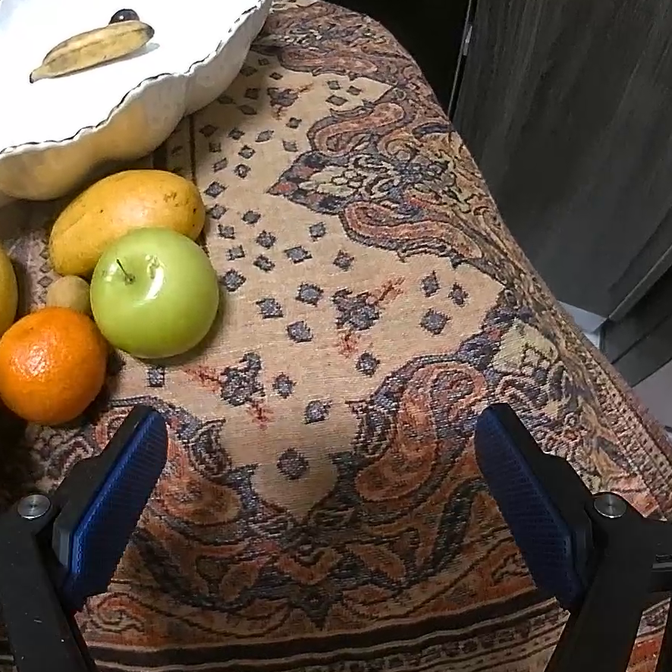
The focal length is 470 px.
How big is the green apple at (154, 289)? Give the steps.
Real span ≈ 4.7 cm
Edges: (154, 227), (154, 358)
Span in the image = 358 - 227 = 131 px
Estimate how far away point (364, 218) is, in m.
0.215
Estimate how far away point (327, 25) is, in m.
0.319
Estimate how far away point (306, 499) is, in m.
0.149
